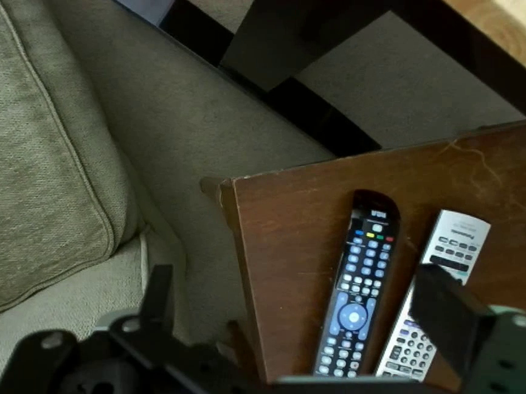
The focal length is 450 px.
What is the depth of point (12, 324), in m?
0.491
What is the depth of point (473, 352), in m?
0.125
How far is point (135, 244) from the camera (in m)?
0.601
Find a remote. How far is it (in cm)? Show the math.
Pixel: (374, 222)
Endpoints: (334, 281), (382, 292)
Span in pixels = √((382 - 334)² + (292 - 281)²) = 49 px
Actual span ≈ 4.5 cm
Distance = focal length · actual span / span in pixels = 450 · 4.5 / 49 = 41.3 cm
